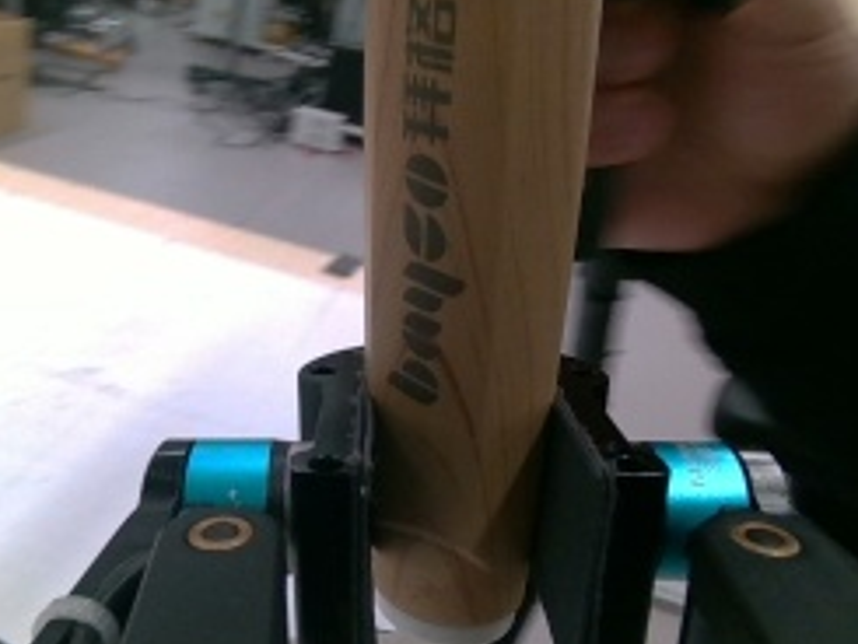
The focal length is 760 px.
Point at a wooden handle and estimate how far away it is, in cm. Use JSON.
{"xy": [481, 26], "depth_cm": 7.3}
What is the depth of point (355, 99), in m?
3.345
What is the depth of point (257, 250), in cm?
57.2
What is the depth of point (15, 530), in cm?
28.3
